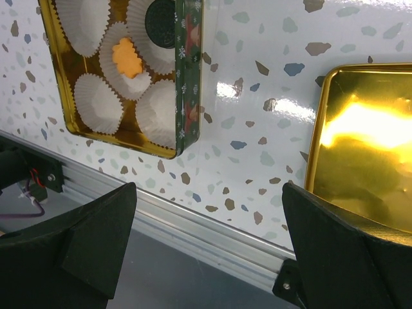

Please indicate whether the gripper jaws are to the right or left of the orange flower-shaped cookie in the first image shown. Right
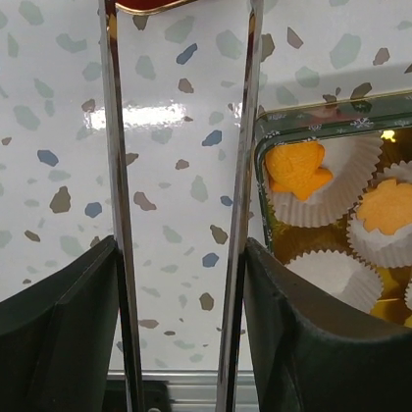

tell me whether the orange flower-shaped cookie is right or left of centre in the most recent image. Right
